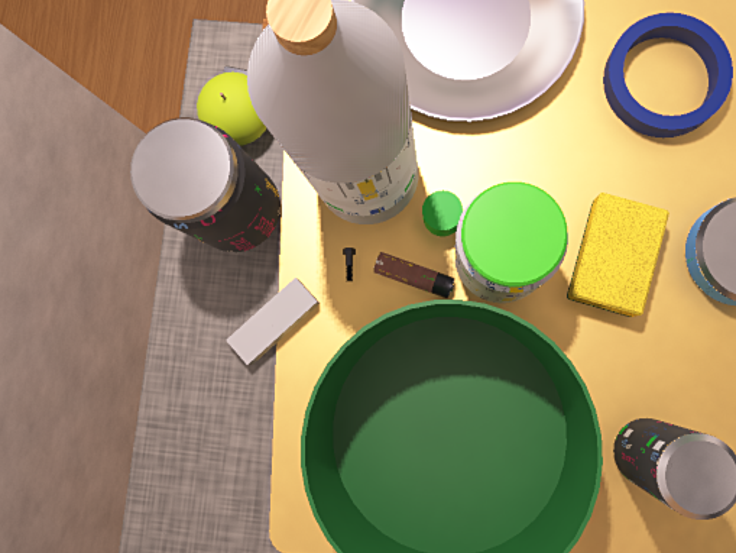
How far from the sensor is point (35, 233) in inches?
34.87

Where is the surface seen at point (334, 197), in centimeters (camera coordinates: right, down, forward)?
(-2.4, -5.6, 54.8)

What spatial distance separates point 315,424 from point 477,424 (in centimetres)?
14.2

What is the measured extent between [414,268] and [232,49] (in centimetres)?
25.5

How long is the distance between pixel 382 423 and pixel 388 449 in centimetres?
2.1

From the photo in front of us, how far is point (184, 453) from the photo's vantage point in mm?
645

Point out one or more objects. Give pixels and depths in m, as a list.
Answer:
- cylinder (441,212): 0.612 m
- sponge (618,255): 0.594 m
- jar (204,184): 0.518 m

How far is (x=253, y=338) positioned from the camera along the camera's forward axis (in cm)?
63.0

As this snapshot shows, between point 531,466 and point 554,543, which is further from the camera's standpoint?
point 531,466

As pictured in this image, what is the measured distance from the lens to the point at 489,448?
616 millimetres

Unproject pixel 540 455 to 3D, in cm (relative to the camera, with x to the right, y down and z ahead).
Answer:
(13.7, 14.2, 61.2)

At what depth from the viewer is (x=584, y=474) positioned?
533 mm

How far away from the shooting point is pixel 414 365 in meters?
0.63

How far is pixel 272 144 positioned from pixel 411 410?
255 mm

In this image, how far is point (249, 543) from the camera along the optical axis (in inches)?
24.89

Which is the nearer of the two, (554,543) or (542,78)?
(554,543)

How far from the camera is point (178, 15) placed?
168.1 cm
